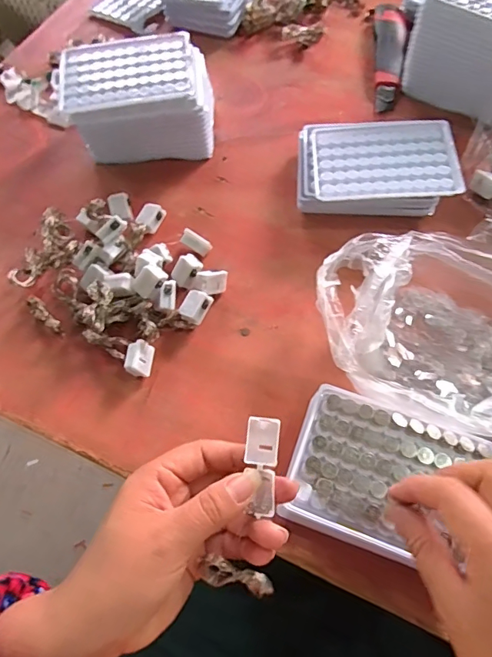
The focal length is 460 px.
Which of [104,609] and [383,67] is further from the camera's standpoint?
[383,67]

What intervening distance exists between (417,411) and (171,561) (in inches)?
7.86

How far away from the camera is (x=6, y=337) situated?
16.15 inches

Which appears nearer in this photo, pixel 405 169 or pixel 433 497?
pixel 433 497

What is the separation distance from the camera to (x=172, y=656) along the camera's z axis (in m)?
0.37

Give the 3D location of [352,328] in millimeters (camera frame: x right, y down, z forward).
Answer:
(80, 0, 350)

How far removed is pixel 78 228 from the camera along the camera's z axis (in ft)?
1.52

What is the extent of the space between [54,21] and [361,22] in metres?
0.40

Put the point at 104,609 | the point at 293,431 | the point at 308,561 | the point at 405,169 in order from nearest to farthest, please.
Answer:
the point at 104,609
the point at 308,561
the point at 293,431
the point at 405,169

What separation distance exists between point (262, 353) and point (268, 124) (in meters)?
0.28

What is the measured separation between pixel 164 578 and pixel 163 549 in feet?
0.05

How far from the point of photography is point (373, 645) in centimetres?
39.2

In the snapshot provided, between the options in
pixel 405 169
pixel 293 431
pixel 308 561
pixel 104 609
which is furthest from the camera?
pixel 405 169

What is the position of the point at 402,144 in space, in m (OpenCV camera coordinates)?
(0.150, -0.176, 0.443)

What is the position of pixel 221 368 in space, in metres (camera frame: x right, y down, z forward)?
(-0.020, 0.033, 0.387)

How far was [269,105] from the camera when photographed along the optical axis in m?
0.54

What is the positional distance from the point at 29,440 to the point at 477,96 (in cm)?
89.0

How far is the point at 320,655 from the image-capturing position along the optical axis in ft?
1.30

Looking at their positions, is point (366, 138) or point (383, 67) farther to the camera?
point (383, 67)

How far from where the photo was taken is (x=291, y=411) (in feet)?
1.20

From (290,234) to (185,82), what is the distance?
6.95 inches

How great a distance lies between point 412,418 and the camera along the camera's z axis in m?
0.33

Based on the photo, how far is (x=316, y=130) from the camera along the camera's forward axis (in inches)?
18.36
